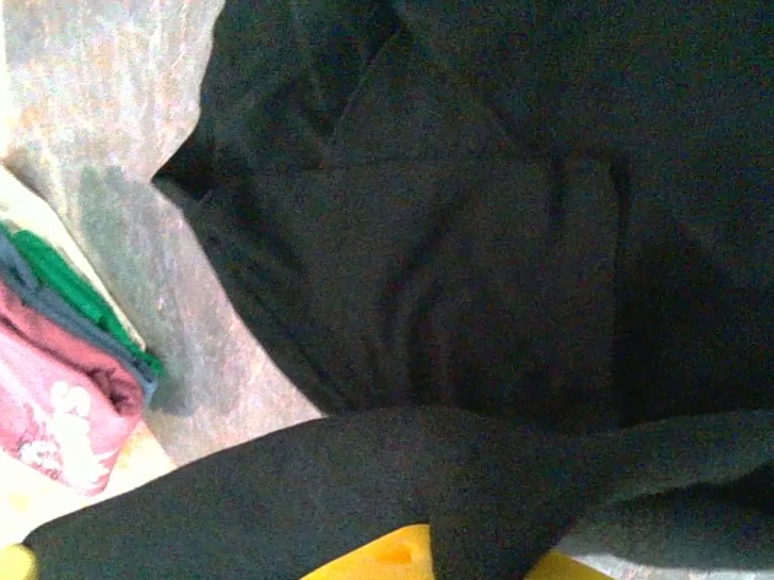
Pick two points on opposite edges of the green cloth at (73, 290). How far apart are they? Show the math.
Real size ≈ 17.7 cm
Endpoints: (15, 234), (161, 375)
Apparent size = √((161 - 15)² + (375 - 234)²) = 203 px
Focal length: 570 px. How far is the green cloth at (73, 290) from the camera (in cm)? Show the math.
Distance = focal length · real size / apparent size = 570 · 17.7 / 203 = 49.7 cm
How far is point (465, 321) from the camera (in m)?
0.238
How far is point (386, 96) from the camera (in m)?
0.212
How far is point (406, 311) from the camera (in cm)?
25.6
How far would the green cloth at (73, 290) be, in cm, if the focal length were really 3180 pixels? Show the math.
Distance = focal length · real size / apparent size = 3180 · 17.7 / 203 = 277.3 cm
